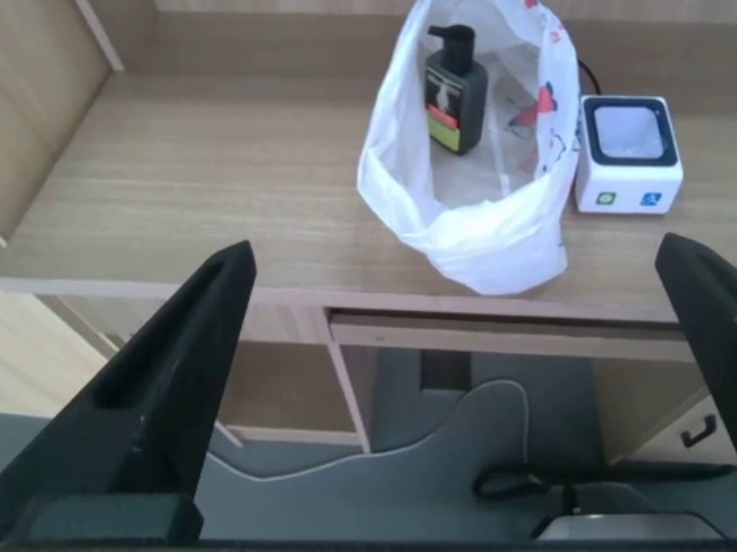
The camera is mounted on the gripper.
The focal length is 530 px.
Input: Splitting the photo down the middle, which half would be wrong to throw away if the bag @ (502, 242) is needed, left or right? Format: JSON
Output: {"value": "right"}
Input: If the camera had to face away from the bag @ (502, 242), which way would it rotate, left or right? Format: JSON
Output: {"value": "left"}
